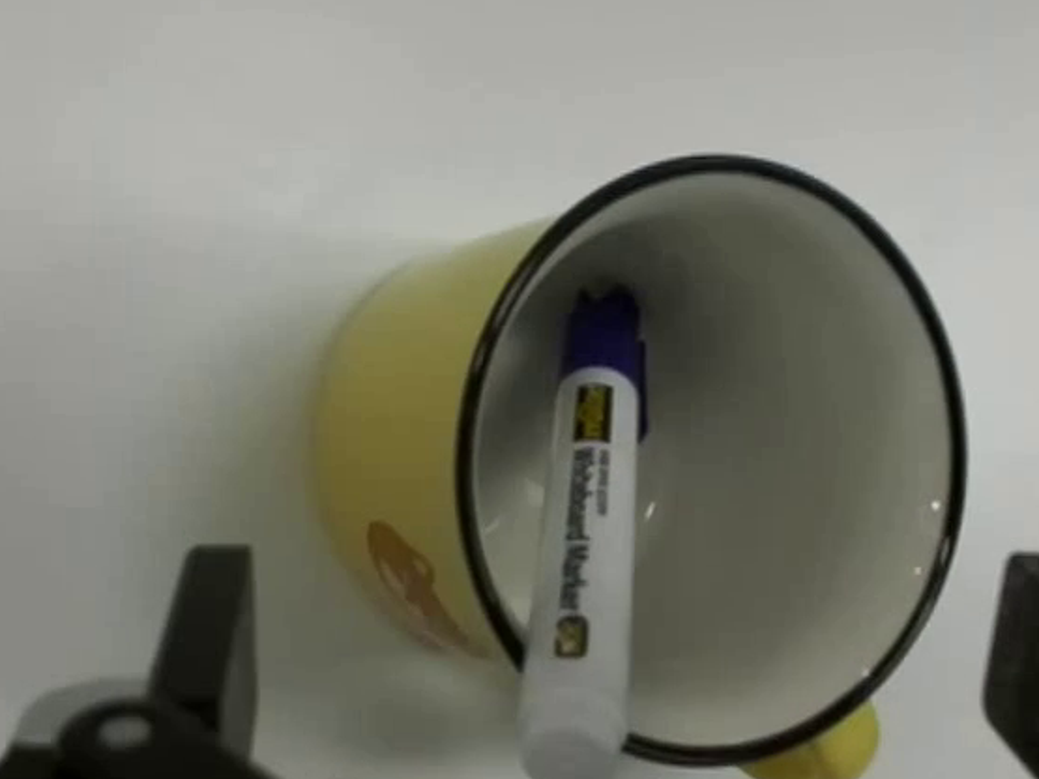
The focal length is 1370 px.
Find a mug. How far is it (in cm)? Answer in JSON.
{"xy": [802, 448], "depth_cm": 25.6}
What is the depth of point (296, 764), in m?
0.278
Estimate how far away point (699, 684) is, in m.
0.236
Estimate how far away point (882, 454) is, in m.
0.240
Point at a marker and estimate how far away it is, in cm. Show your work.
Position in the image: (577, 641)
Edge pixels: (539, 538), (633, 543)
Span in pixels = sqrt((633 - 539)^2 + (543 - 538)^2) = 94 px
Physical span: about 1.4 cm
Distance = focal length * physical span / span in pixels = 1370 * 1.4 / 94 = 20.4 cm
